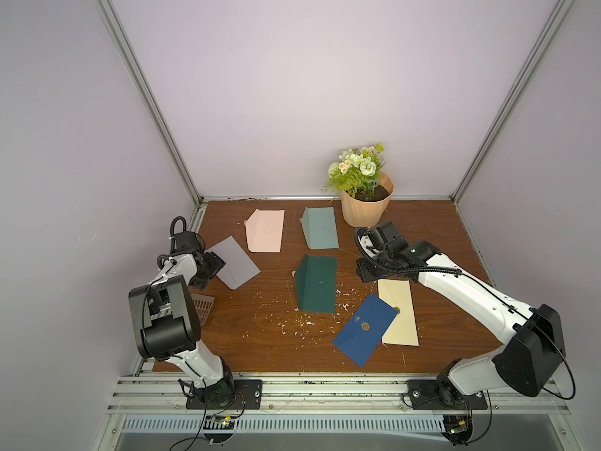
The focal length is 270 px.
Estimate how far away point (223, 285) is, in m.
0.952
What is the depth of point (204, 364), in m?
0.579
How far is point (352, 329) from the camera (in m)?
0.865
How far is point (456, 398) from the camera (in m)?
0.651
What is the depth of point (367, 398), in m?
0.756
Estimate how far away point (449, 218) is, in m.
1.182
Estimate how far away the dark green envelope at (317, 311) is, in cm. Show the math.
Opposite edges: (298, 309), (336, 313)
Physical size ≈ 12.7 cm
Size in the image = sqrt((336 - 298)^2 + (313 - 309)^2) = 38 px
Distance from the camera = focal length * physical size / size in the image = 270 * 12.7 / 38 = 90.2 cm
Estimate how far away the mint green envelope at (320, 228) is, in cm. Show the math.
Opposite edges: (303, 228), (336, 228)
Physical size ≈ 13.8 cm
Size in the image = 336 - 303 = 33 px
Distance from the camera = focal length * physical size / size in the image = 270 * 13.8 / 33 = 112.9 cm
